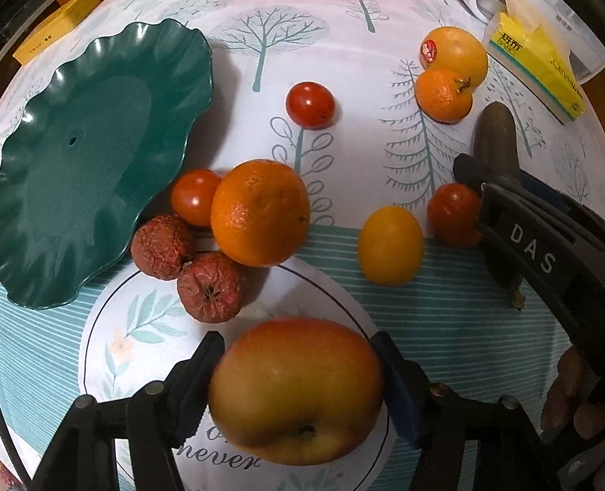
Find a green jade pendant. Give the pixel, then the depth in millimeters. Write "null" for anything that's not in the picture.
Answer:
null
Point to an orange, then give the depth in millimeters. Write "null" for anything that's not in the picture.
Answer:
(260, 213), 92 millimeters
